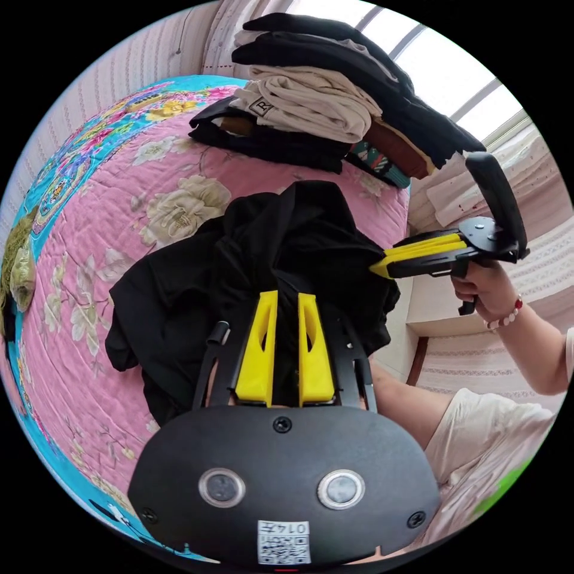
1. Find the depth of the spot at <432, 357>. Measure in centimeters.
roughly 81.6 centimeters
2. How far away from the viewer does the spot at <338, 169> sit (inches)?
roughly 13.3 inches
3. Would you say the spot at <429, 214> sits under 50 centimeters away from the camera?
nope
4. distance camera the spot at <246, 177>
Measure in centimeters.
roughly 27.6 centimeters
